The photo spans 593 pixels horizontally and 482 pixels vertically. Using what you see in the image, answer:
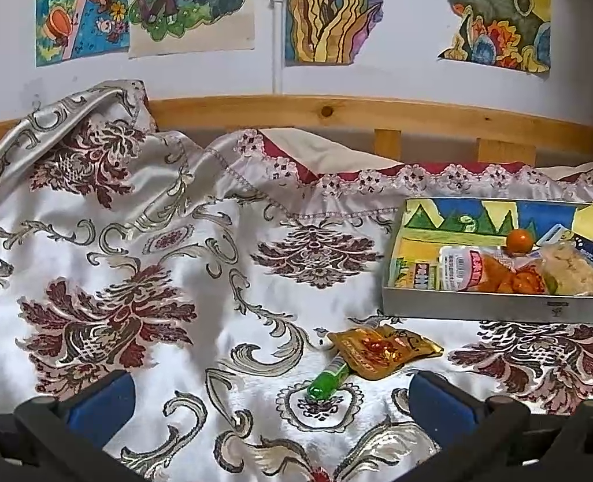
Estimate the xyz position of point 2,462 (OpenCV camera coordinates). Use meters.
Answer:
(-0.052, 0.038, 0.055)

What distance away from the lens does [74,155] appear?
0.52 m

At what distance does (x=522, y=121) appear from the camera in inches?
26.67

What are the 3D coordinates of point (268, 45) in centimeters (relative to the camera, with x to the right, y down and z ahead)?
(-4.8, -36.6, 74.3)

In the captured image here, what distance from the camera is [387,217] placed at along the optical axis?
651 mm

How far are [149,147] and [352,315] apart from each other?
364 millimetres

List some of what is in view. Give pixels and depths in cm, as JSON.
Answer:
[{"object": "small orange fruit", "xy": [519, 239], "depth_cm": 44.9}, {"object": "grey metal tray", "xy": [528, 308], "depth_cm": 37.6}, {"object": "small green wrapped sweet", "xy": [326, 380], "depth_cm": 30.5}, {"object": "wooden bed rail", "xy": [384, 112], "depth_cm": 70.5}, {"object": "yellow-orange snack packet", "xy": [381, 345], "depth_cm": 35.4}]

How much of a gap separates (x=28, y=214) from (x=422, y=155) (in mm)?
619

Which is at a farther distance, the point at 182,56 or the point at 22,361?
the point at 182,56

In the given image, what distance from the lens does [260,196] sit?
0.64m

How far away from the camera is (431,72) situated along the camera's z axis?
73.1 cm

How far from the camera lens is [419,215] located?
2.019ft

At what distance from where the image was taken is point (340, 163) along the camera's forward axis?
27.24 inches

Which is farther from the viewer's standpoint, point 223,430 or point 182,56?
point 182,56

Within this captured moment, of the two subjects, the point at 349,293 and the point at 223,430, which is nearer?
the point at 223,430

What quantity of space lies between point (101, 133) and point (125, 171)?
6.8 centimetres

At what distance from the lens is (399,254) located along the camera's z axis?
0.54 m

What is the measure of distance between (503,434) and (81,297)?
14.67 inches
